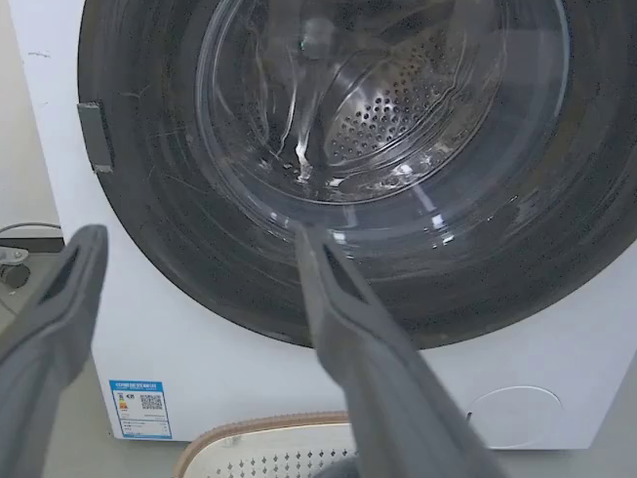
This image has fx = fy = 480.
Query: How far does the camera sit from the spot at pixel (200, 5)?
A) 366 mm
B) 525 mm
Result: A) 366 mm
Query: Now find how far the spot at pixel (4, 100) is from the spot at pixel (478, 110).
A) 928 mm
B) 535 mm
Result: A) 928 mm
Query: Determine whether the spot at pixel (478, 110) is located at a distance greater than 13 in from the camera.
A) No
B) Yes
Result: B) Yes
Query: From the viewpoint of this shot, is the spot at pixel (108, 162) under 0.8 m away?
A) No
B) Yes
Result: B) Yes
